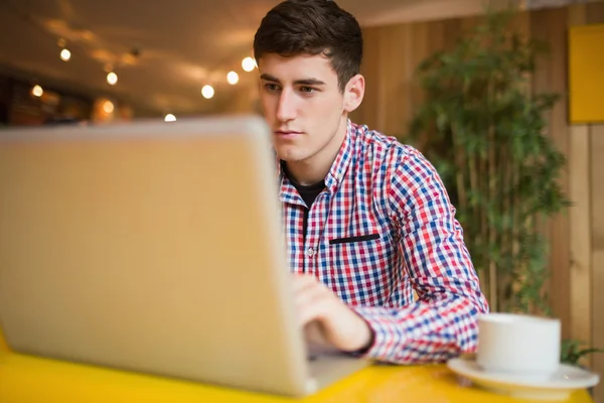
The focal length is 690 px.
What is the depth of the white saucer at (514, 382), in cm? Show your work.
Edge pixels: (451, 371), (599, 380)
Actual span ≈ 16.9 cm
Span in the image = √((599 - 451)² + (380 - 371)²) = 148 px
Depth = focal length · actual span / span in the image = 690 · 16.9 / 148 = 78.8 cm
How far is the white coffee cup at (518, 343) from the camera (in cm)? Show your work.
Edge pixels: (477, 344), (560, 344)
Actual span ≈ 9.8 cm
Span in the image = 560 - 477 = 83 px
Depth = focal length · actual span / span in the image = 690 · 9.8 / 83 = 81.5 cm
